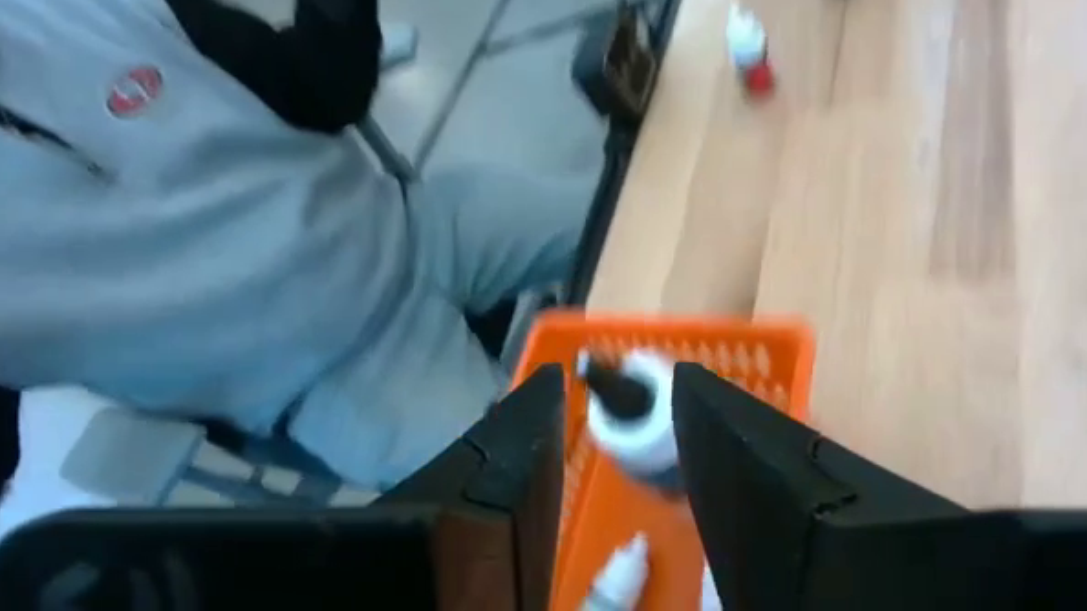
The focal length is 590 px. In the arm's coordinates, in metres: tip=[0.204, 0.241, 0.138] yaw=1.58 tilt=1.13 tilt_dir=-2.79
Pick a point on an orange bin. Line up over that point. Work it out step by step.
Orange bin: pixel (667, 333)
Spot straight below the gripper: (831, 546)
Offset right in the picture ≈ -0.026 m
Offset up in the picture ≈ 0.066 m
Picture right, in the arm's axes = (cos(yaw), sin(yaw)) = (cos(1.58), sin(1.58)) = (-0.009, 1.000)
Picture up, in the arm's axes = (-sin(yaw), cos(yaw)) = (-1.000, -0.009)
Move = offset right × picture right + offset up × picture up = -0.026 × (-0.009, 1.000) + 0.066 × (-1.000, -0.009) = (-0.066, -0.027) m
Target = tip + move = (0.204, 0.241) + (-0.066, -0.027) = (0.138, 0.214) m
Distance to move = √((-0.066)² + (-0.027)²) = 0.071 m
Lined up before moving (within 0.02 m)? 0.071 ≥ 0.02, so no
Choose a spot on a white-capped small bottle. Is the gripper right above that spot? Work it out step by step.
White-capped small bottle: pixel (632, 408)
Spot straight below the gripper: (831, 546)
Offset right in the picture ≈ -0.018 m
Offset up in the picture ≈ 0.015 m
Picture right, in the arm's axes = (cos(yaw), sin(yaw)) = (cos(1.58), sin(1.58)) = (-0.009, 1.000)
Picture up, in the arm's axes = (-sin(yaw), cos(yaw)) = (-1.000, -0.009)
Move = offset right × picture right + offset up × picture up = -0.018 × (-0.009, 1.000) + 0.015 × (-1.000, -0.009) = (-0.015, -0.018) m
Target = tip + move = (0.204, 0.241) + (-0.015, -0.018) = (0.189, 0.223) m
Distance to move = √((-0.015)² + (-0.018)²) = 0.023 m
Lined up (within 0.02 m)? 0.023 ≥ 0.02, so no
